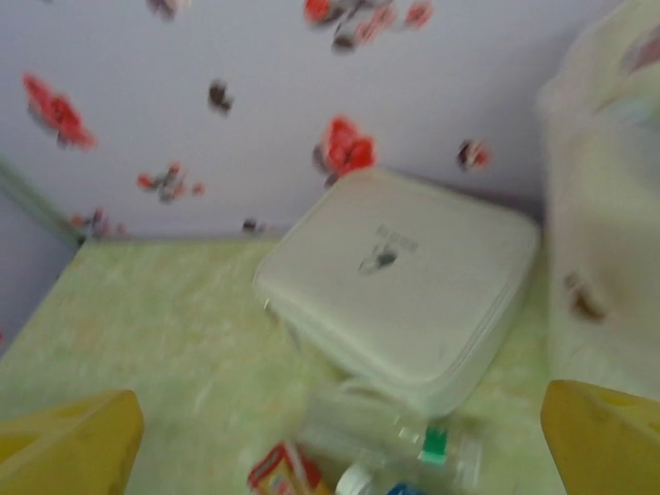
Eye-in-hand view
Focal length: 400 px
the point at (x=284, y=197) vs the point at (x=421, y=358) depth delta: 26 centimetres
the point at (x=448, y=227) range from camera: 43 centimetres
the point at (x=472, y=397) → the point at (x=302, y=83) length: 39 centimetres
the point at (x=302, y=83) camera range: 46 centimetres
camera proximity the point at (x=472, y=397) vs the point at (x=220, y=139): the point at (x=472, y=397)
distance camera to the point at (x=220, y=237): 67 centimetres
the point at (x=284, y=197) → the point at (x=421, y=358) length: 35 centimetres
